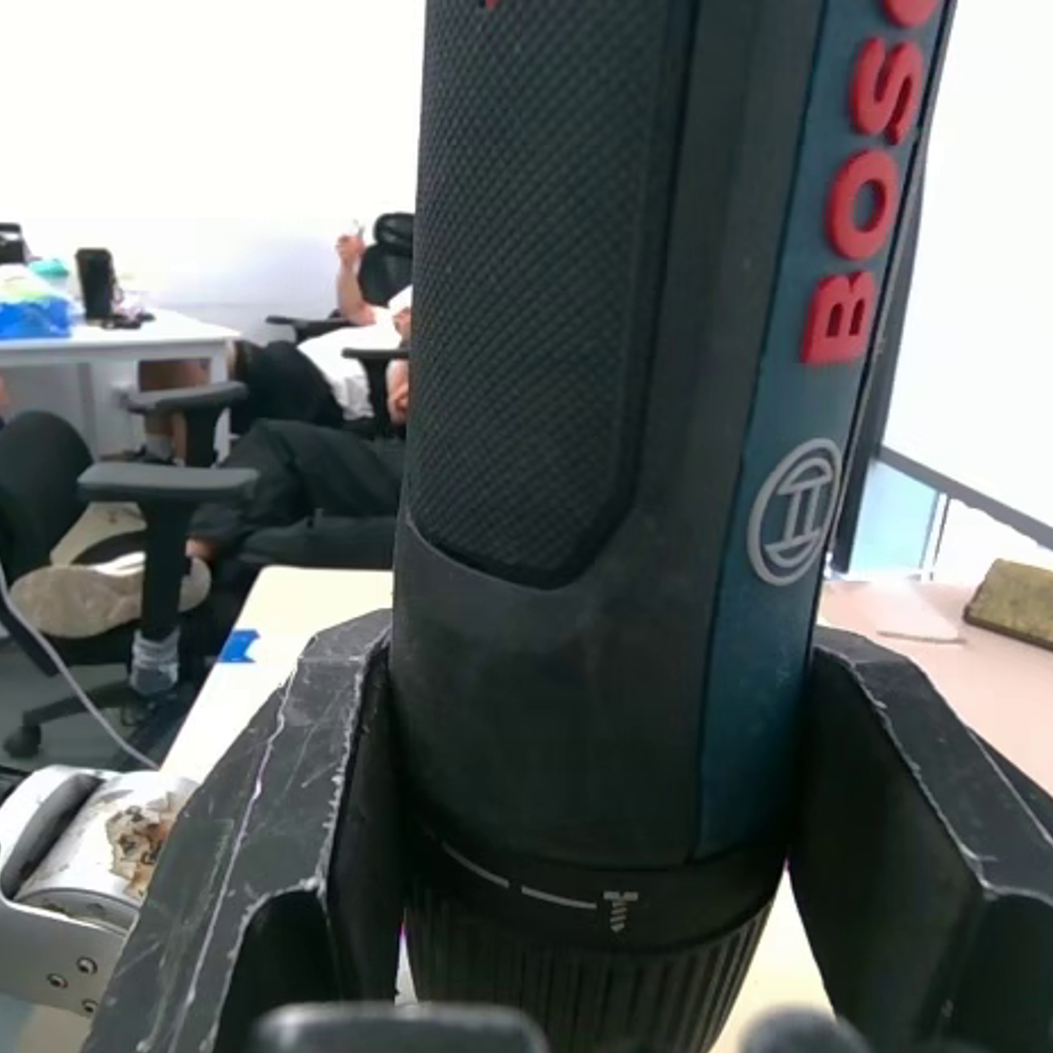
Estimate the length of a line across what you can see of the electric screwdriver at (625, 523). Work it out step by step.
Real size ~ 3.2 cm
Endpoints: (405, 510), (829, 535)
Size in the image = sqrt((829 - 405)**2 + (535 - 510)**2) = 425 px
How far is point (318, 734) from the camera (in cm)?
6.9
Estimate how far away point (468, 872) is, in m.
0.075
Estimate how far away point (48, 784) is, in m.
0.247
